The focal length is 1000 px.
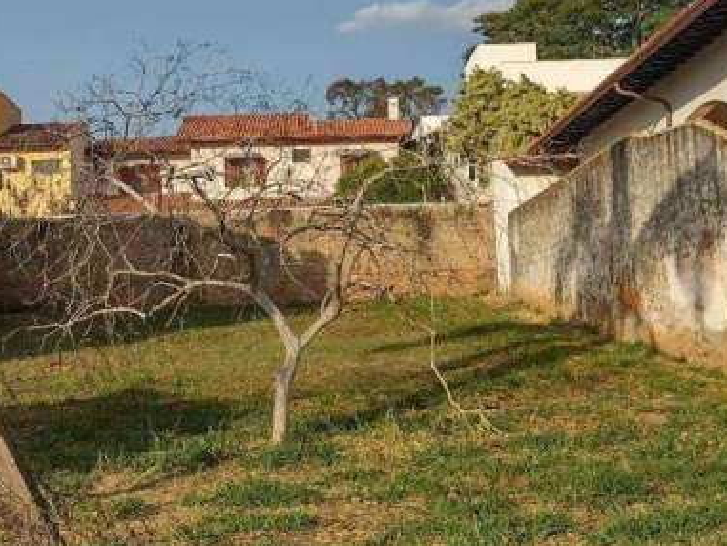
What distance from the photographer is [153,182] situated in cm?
885

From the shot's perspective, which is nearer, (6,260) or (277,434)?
(277,434)

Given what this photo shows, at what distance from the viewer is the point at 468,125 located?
82.5 ft

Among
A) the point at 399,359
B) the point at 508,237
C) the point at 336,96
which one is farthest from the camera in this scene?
the point at 336,96

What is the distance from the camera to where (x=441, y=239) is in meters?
22.2

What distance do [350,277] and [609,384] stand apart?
10.0 ft

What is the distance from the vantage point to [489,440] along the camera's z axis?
276 inches

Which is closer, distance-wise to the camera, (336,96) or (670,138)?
(670,138)

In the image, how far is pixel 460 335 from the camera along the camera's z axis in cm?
1429

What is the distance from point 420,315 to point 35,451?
1127 centimetres

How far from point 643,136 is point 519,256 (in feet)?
25.6

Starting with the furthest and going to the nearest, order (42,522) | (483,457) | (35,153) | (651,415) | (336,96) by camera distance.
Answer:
(336,96)
(35,153)
(651,415)
(483,457)
(42,522)

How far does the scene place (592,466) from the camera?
6.04 meters

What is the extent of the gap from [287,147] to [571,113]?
8.61 metres

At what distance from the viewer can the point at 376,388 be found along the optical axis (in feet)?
31.6

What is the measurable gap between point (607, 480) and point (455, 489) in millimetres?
855

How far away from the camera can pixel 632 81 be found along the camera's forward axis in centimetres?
1480

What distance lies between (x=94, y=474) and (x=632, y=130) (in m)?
12.6

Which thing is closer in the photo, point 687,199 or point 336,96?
point 687,199

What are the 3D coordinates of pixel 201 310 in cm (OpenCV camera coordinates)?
(-335, 76, 2064)

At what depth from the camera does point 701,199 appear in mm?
9725

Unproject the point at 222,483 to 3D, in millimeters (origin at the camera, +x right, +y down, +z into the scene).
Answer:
(-841, 1253, 5991)

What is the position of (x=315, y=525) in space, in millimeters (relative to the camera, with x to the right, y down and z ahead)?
(-241, 1275, 5098)
